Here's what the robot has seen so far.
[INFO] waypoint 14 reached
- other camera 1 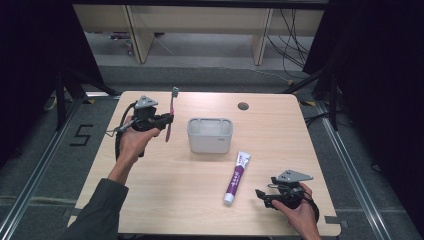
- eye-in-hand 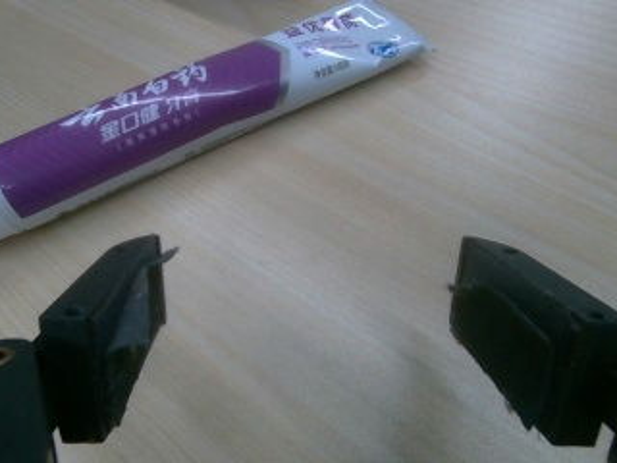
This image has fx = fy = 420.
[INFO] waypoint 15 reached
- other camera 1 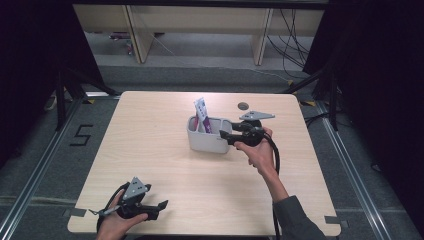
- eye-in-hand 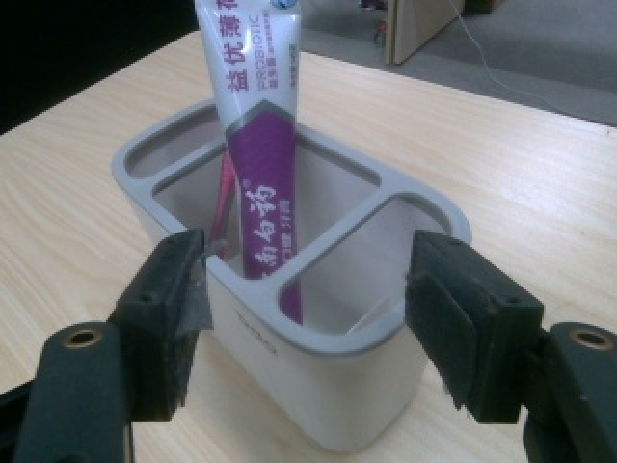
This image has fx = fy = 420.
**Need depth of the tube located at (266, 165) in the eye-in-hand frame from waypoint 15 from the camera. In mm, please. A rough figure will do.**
The distance from the camera to the tube located at (266, 165) in the eye-in-hand frame from waypoint 15 is 171 mm.

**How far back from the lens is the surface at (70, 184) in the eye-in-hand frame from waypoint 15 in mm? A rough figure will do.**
The z-distance from the camera to the surface at (70, 184) in the eye-in-hand frame from waypoint 15 is 357 mm.

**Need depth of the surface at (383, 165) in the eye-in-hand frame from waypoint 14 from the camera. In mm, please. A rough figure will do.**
In camera coordinates, the surface at (383, 165) in the eye-in-hand frame from waypoint 14 has a depth of 161 mm.

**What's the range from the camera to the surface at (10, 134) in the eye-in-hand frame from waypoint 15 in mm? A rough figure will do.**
The photo places the surface at (10, 134) in the eye-in-hand frame from waypoint 15 at a depth of 423 mm.

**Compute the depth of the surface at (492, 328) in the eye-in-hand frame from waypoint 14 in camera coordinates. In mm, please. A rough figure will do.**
The depth of the surface at (492, 328) in the eye-in-hand frame from waypoint 14 is 84 mm.

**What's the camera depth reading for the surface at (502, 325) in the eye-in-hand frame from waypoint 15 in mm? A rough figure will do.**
The depth of the surface at (502, 325) in the eye-in-hand frame from waypoint 15 is 69 mm.

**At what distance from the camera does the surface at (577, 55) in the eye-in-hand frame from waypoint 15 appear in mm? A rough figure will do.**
From the lens, the surface at (577, 55) in the eye-in-hand frame from waypoint 15 is about 1630 mm away.

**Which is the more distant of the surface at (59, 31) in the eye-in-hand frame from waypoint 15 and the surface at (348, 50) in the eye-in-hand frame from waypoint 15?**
Between the surface at (348, 50) in the eye-in-hand frame from waypoint 15 and the surface at (59, 31) in the eye-in-hand frame from waypoint 15, the one that lies farther from the camera is the surface at (348, 50) in the eye-in-hand frame from waypoint 15.

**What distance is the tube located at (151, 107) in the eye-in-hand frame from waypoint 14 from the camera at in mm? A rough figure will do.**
Seen from the camera, the tube located at (151, 107) in the eye-in-hand frame from waypoint 14 lies at a depth of 141 mm.

